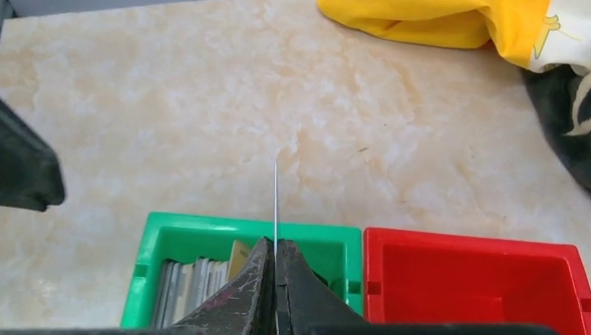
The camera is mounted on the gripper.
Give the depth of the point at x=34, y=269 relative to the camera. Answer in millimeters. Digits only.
298

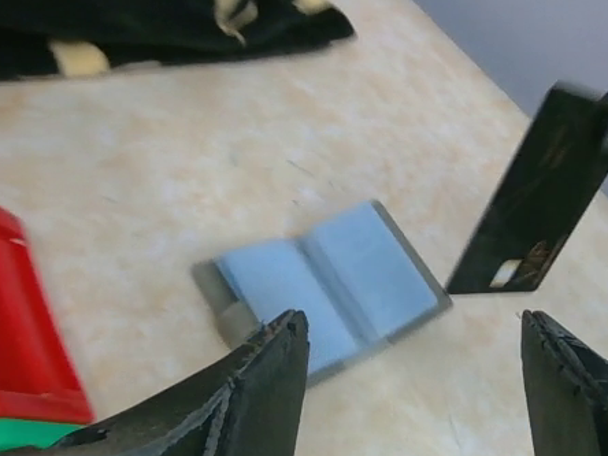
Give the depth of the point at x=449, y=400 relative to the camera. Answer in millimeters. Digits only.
404

